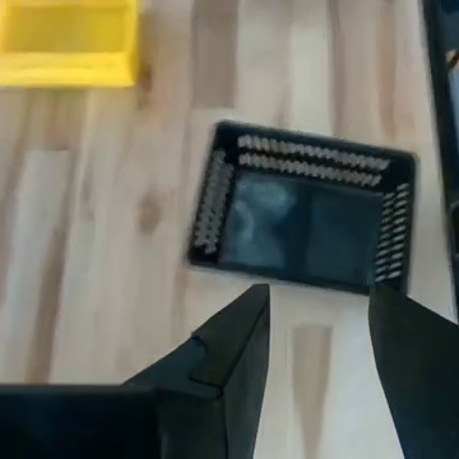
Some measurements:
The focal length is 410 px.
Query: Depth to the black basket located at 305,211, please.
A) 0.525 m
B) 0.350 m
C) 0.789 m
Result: B
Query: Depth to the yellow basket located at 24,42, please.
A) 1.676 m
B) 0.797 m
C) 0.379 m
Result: C
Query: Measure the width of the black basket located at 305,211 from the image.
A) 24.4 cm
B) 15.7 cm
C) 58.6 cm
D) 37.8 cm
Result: B
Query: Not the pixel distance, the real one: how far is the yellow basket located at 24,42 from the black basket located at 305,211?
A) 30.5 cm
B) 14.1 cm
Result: A
